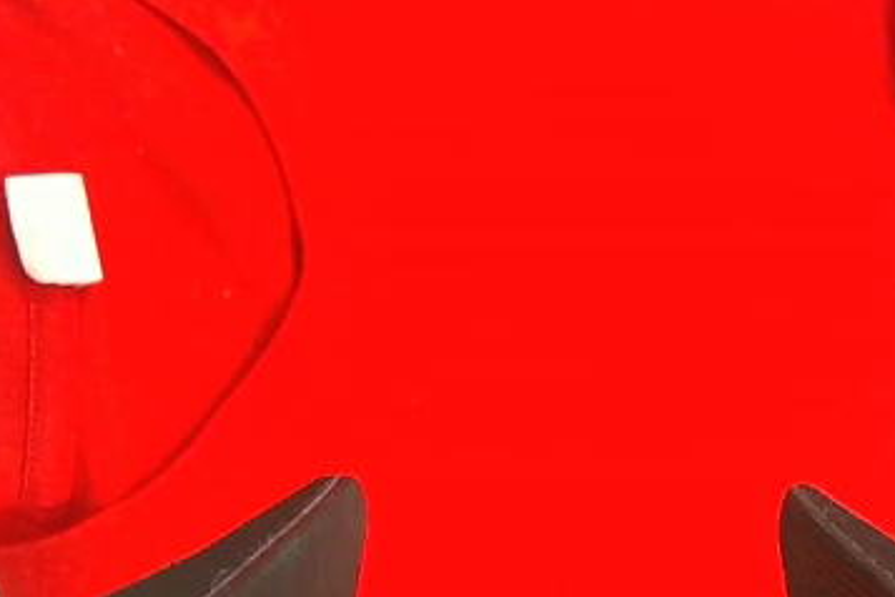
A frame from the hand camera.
Q1. if the hand moves 5 centimetres straight ahead, does it still fall short of the white label at (48, 204)
Options: Yes | No
A1. Yes

Q2. Which way is the white label at (48, 204) from the gripper, left or right?
Options: left | right
A2. left

Q3. How far off are the gripper fingertips from the red cloth at (572, 164)?
Options: 20.1 centimetres | 11.8 centimetres
A3. 20.1 centimetres

